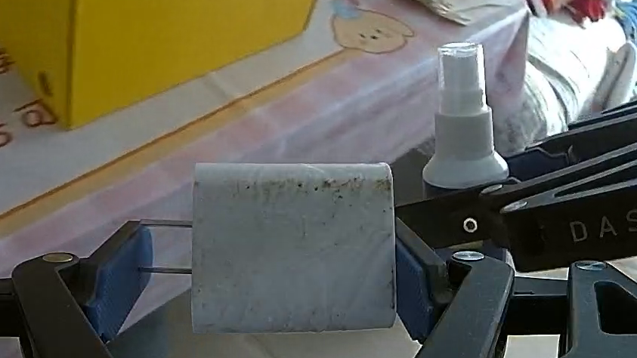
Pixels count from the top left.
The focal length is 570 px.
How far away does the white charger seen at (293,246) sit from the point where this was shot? about 12.4 cm
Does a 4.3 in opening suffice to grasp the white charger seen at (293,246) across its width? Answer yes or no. yes
